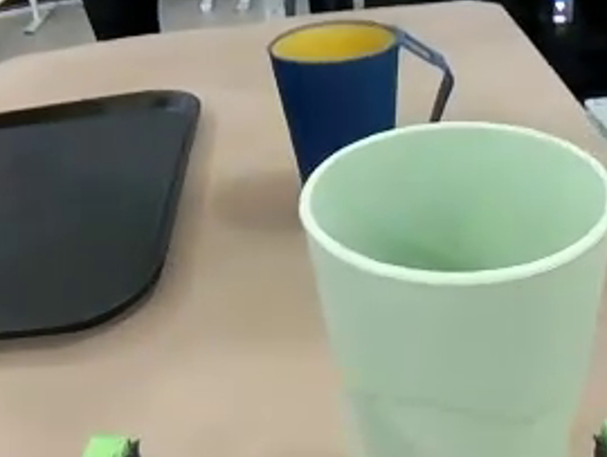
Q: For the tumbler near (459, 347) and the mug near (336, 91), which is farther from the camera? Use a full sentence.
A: Of the tumbler near (459, 347) and the mug near (336, 91), the more remote from the camera is the mug.
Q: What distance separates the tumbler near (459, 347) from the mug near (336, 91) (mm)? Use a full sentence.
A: As the crow flies, the tumbler near (459, 347) to the mug near (336, 91) is 275 mm.
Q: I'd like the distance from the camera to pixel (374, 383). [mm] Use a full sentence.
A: The camera is separated from pixel (374, 383) by 221 mm.
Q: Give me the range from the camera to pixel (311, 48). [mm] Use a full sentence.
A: The photo places pixel (311, 48) at a depth of 506 mm.
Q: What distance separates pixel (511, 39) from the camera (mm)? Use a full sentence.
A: The range from the camera to pixel (511, 39) is 791 mm.
